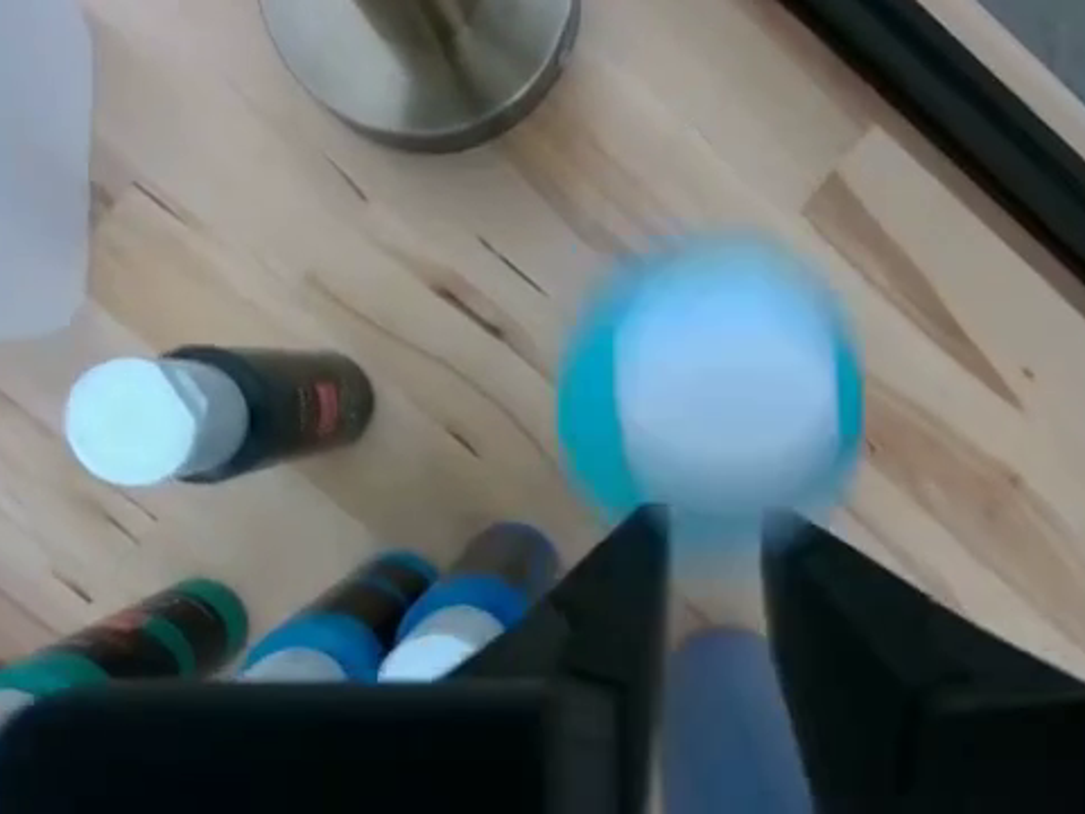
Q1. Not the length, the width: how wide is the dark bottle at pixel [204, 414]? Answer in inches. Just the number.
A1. 1.2

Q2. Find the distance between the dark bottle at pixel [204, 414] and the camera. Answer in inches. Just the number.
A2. 6.1

